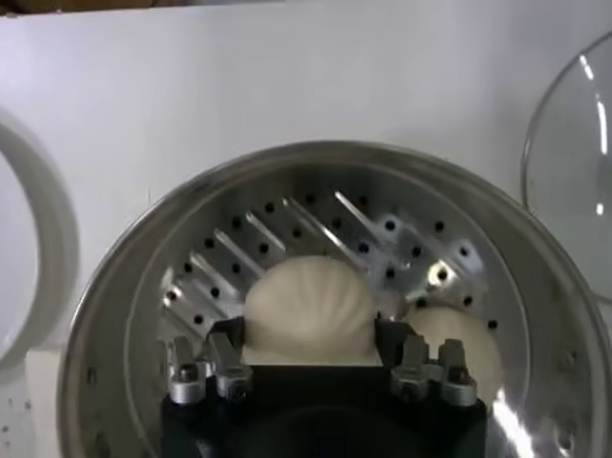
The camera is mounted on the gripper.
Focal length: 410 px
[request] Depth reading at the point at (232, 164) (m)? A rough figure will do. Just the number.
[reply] 0.20
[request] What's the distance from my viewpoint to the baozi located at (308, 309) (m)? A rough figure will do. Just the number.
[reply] 0.22
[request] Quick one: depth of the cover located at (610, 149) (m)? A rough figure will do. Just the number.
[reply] 0.42
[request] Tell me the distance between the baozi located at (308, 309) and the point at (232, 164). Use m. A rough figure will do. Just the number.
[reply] 0.08
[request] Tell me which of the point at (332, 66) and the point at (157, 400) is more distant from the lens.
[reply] point at (332, 66)
